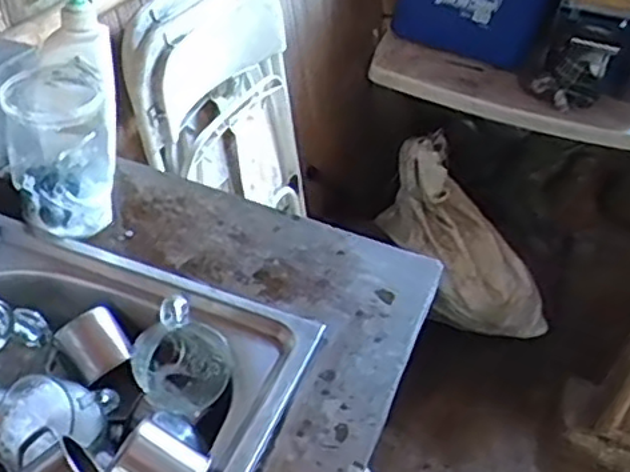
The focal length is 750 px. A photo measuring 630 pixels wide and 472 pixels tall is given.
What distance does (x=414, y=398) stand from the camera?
5.650 feet

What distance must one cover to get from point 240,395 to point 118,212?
0.30m

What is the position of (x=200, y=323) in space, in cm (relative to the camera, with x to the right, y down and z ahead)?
(-10.5, 8.0, 68.7)

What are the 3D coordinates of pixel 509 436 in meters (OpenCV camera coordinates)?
(0.448, 0.464, 1.744)

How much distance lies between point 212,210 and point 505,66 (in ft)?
4.35

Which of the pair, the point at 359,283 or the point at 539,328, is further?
the point at 539,328

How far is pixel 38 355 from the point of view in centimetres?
71.9

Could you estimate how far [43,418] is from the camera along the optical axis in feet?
2.15

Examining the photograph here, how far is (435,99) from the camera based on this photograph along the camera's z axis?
1837 mm

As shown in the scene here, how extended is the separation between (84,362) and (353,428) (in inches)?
10.41

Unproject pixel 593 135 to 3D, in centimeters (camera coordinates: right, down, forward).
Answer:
(63.8, -23.1, 173.7)

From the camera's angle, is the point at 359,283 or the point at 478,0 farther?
the point at 478,0

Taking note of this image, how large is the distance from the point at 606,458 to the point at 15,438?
4.752ft

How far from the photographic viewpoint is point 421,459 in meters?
1.64

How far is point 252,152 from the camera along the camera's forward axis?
1303mm

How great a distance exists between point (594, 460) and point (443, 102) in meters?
0.91

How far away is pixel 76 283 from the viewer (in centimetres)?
75.2

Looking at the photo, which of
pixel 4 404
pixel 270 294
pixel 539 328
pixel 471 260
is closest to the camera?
pixel 4 404

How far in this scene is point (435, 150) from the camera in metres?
1.83

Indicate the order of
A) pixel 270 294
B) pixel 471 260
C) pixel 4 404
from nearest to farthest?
pixel 4 404, pixel 270 294, pixel 471 260

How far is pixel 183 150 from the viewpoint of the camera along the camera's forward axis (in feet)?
4.02

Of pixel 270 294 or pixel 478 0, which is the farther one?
pixel 478 0

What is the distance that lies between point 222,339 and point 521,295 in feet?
4.54
